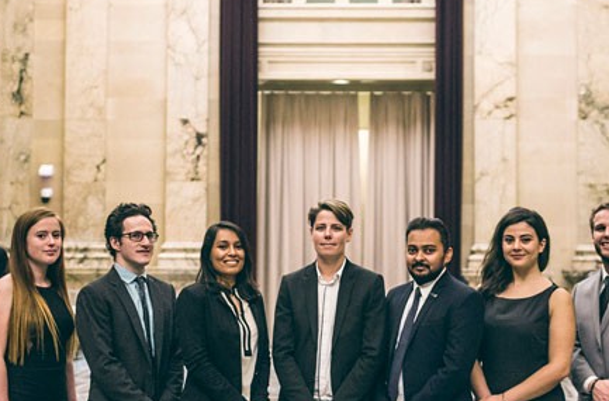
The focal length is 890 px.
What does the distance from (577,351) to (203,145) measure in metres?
8.72

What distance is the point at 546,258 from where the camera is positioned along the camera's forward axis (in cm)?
390

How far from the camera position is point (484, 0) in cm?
1195

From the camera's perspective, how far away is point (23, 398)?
12.1 feet

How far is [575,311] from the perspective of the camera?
12.8ft

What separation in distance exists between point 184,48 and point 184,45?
0.13 ft

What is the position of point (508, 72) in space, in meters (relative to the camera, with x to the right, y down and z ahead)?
(2.73, -1.72, 11.90)

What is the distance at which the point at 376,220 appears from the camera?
13244 mm

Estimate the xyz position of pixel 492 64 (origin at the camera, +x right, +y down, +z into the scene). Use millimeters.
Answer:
(2532, -1833, 11929)

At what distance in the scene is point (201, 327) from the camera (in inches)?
150

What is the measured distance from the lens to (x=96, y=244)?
12011 millimetres

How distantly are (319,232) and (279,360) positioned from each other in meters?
0.58

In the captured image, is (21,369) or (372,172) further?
(372,172)

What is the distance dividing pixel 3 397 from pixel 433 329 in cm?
179

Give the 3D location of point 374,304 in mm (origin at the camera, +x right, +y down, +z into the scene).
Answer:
(307, 454, 3889)

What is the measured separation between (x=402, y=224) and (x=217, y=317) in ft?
31.6

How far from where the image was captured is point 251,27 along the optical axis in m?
12.1

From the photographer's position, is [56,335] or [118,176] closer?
[56,335]

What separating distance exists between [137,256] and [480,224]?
339 inches

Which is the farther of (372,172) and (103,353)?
(372,172)

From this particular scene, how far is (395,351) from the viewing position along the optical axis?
3.87 m
